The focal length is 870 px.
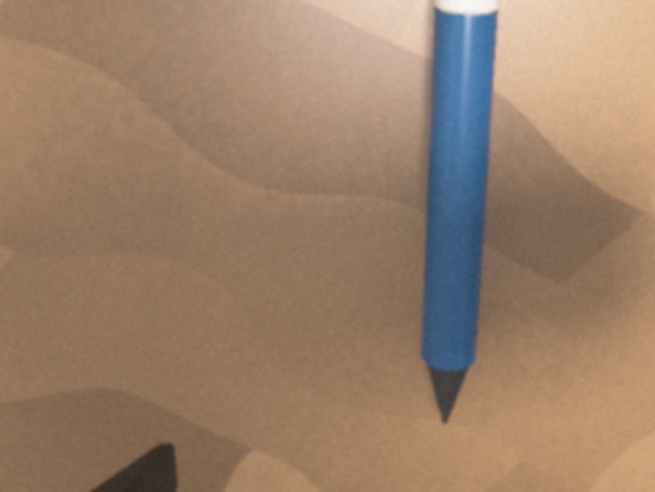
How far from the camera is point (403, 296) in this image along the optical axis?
0.249m

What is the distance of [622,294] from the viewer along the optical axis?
246 mm

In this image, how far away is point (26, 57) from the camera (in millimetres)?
226

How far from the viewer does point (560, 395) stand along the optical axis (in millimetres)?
261

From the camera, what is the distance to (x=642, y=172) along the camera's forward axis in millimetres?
231

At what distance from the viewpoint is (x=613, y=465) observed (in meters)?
0.271

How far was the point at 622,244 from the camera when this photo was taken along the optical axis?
0.240 meters

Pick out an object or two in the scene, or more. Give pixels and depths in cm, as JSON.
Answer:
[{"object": "marker", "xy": [457, 166], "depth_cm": 21.6}]

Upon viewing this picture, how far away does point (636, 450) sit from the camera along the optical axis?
0.268 meters
